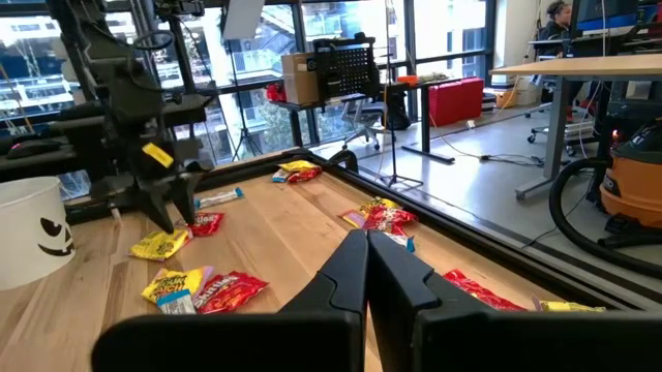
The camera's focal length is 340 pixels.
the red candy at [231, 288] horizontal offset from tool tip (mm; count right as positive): -131
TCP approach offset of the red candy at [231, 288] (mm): 218
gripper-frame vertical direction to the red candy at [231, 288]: down
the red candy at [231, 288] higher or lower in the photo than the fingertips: lower
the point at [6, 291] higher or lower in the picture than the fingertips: lower
